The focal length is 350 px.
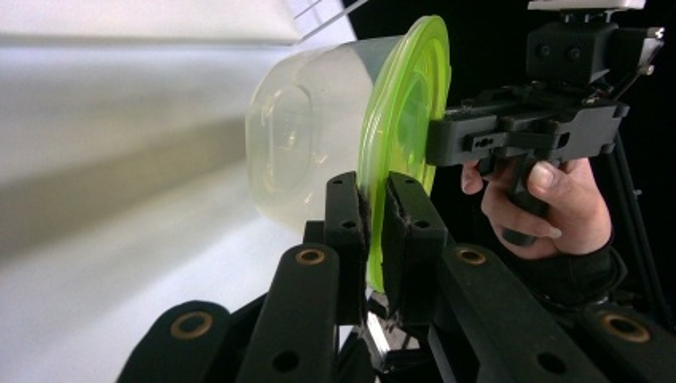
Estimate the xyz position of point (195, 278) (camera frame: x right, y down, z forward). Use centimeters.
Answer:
(-8.0, 4.8, 19.3)

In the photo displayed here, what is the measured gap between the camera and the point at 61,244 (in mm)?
146

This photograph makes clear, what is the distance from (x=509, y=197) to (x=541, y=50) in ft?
0.327

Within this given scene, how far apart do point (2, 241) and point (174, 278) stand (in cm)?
7.2

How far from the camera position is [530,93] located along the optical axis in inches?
8.53

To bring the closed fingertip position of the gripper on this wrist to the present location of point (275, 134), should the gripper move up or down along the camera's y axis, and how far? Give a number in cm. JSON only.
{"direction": "up", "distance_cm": 3.3}

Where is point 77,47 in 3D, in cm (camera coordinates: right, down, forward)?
(-13.2, -7.3, 17.3)

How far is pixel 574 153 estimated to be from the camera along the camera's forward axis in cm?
19.5

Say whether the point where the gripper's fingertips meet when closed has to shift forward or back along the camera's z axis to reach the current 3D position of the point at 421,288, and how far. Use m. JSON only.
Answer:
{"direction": "back", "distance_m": 0.045}

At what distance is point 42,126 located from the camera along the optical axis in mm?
151

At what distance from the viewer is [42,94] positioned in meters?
0.155

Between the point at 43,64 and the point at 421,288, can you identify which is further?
the point at 43,64

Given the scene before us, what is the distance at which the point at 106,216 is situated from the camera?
0.537ft

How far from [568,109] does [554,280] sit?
0.154 meters

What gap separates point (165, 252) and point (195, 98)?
10.4 cm

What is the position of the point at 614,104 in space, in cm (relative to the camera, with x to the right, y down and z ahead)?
(15.6, -4.9, 19.4)

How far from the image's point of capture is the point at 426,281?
6.8cm

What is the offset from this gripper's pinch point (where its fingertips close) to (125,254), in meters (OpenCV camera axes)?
(-0.113, 0.023, 0.053)

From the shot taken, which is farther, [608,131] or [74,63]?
[608,131]

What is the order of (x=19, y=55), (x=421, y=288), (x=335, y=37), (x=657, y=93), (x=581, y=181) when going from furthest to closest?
(x=657, y=93), (x=335, y=37), (x=581, y=181), (x=19, y=55), (x=421, y=288)

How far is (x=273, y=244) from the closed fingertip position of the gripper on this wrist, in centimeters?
15.2

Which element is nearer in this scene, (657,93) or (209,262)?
(209,262)

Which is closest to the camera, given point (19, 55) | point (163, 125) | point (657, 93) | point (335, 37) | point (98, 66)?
point (19, 55)

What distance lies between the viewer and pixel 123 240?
0.547 ft

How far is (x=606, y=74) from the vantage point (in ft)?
0.653

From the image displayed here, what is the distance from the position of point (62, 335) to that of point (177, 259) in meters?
0.059

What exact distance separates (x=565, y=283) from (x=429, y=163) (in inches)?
7.09
